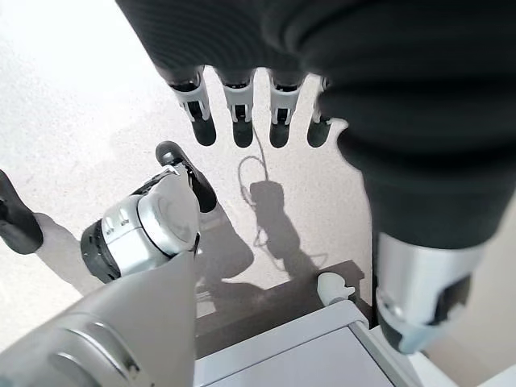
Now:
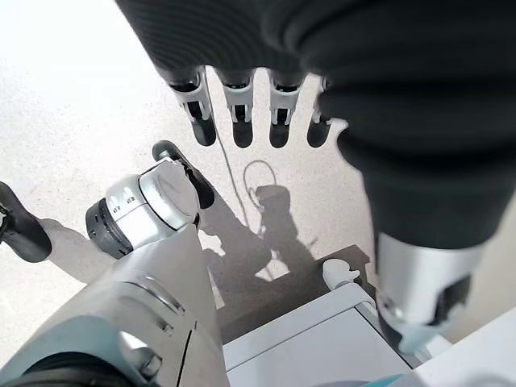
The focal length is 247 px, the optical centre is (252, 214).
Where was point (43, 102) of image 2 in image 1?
[47, 90]
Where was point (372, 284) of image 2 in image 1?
[366, 301]
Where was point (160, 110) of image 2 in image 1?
[169, 109]
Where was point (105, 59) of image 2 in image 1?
[116, 51]
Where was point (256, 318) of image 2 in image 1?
[247, 327]
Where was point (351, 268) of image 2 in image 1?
[346, 284]
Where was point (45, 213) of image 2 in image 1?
[40, 204]
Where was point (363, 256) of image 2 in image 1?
[358, 272]
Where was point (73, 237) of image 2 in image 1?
[66, 232]
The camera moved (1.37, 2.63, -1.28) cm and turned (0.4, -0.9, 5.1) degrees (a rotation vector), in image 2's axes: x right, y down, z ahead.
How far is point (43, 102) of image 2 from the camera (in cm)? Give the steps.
Match in image 1: (47, 90)
Lens distortion: too large to triangulate
Estimated depth ≈ 54.2 cm
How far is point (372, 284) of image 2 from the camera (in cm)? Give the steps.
Match in image 1: (366, 301)
Lens distortion: small
Without the rotation = (366, 301) rotated by (-0.4, 0.9, -5.1) degrees = (378, 293)
Shift in y = 293 - 284 = 9 px, too small to triangulate
Estimated depth ≈ 84.6 cm
